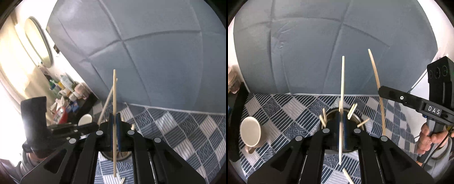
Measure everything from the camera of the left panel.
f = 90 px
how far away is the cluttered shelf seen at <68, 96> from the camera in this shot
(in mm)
692 mm

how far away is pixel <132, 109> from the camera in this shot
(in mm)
436 mm

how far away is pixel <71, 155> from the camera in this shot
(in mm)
49 mm

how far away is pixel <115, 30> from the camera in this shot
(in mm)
188 mm

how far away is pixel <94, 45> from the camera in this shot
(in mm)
266 mm

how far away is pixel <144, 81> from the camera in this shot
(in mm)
285 mm

